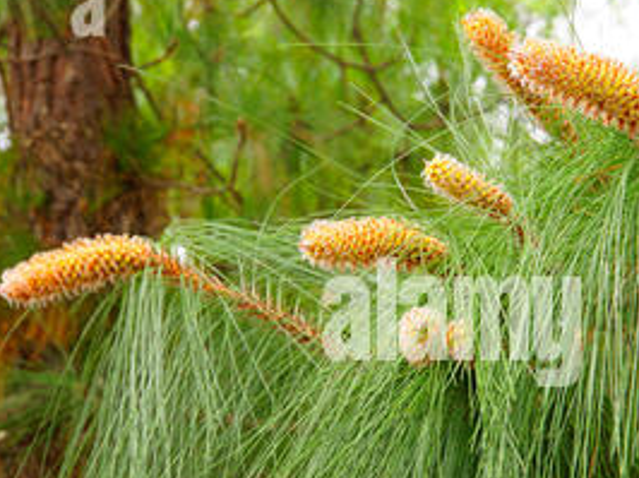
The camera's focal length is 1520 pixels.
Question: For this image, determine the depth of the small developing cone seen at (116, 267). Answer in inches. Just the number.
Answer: 32

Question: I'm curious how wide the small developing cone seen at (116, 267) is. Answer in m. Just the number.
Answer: 0.02

